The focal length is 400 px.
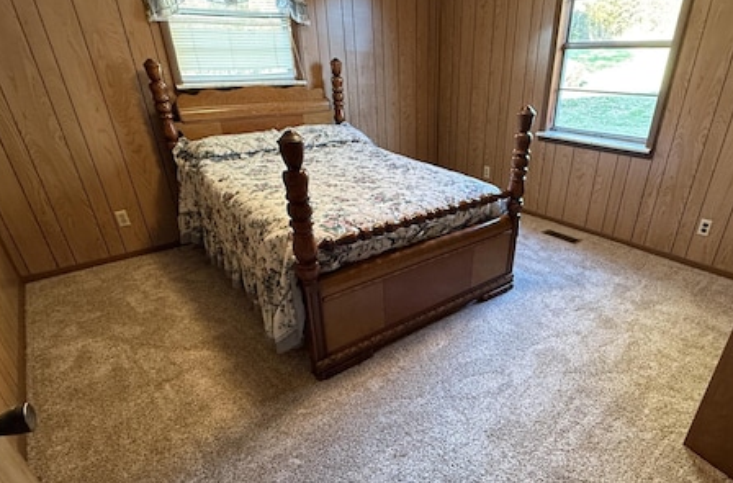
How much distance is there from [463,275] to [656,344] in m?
1.02

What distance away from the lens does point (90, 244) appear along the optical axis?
2996 millimetres

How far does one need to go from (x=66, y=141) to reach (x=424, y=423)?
2.71 metres

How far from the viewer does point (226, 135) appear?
3.02m

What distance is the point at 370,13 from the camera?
343 cm

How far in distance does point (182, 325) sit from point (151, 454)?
80cm

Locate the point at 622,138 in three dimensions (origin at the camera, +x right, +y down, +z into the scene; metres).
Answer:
(1.89, -0.76, 2.73)

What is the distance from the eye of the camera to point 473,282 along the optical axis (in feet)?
7.17

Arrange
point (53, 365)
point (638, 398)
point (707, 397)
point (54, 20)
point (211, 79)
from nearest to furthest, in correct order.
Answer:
1. point (707, 397)
2. point (638, 398)
3. point (53, 365)
4. point (54, 20)
5. point (211, 79)

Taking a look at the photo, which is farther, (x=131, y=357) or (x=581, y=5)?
(x=581, y=5)

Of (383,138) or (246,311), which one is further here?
(383,138)

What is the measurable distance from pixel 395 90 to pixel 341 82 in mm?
631

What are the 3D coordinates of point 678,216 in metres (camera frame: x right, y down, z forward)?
(2.13, -0.17, 2.49)

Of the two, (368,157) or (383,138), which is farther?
(383,138)

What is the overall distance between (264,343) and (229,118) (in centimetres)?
173

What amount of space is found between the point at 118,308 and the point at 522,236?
8.86ft

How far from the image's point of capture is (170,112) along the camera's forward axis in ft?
9.46

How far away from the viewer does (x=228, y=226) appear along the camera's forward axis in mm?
2296

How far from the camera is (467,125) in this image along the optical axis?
12.6 feet

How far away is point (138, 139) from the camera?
2947 mm

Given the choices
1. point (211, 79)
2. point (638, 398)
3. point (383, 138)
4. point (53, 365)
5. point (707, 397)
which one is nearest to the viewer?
point (707, 397)

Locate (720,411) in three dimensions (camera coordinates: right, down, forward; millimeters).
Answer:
(1204, 577, 1231)

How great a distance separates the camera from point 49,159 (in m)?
2.75
